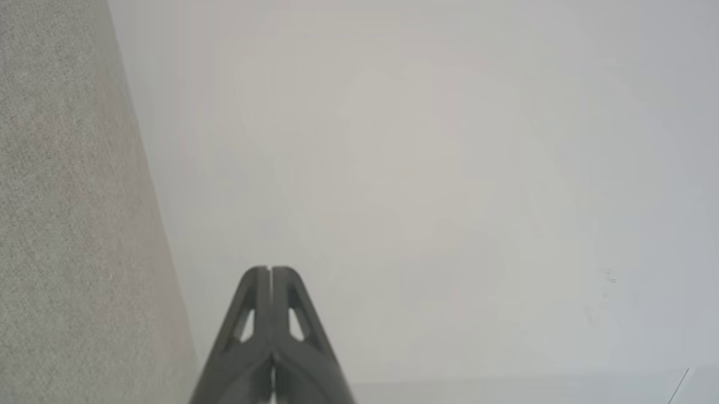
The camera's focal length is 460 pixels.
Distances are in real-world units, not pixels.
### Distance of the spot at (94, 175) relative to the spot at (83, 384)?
12 centimetres

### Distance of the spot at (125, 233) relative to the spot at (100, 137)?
6 centimetres

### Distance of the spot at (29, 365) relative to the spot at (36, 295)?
3 centimetres

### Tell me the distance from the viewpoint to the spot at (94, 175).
25 centimetres

